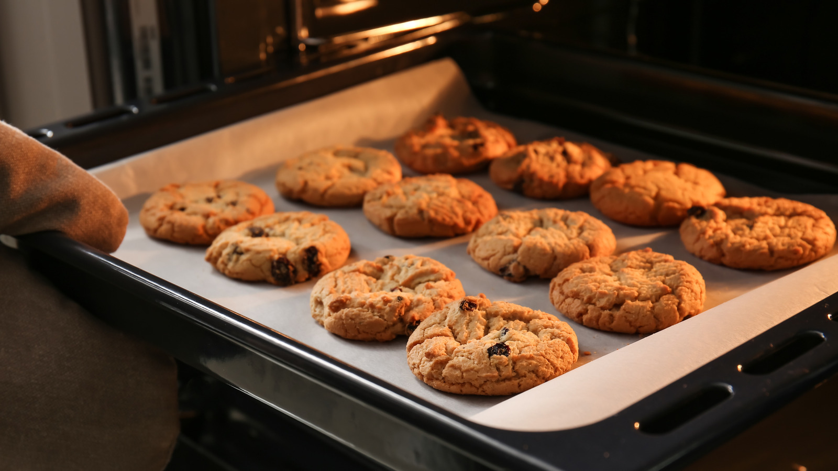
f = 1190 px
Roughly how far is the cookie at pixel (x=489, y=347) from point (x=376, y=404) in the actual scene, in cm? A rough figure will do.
11

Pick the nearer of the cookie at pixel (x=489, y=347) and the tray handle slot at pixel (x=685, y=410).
tray handle slot

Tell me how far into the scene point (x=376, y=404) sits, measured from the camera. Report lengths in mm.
485

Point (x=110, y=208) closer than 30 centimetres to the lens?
no

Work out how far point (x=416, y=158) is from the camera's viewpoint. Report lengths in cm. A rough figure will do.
85

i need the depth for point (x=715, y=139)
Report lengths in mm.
816

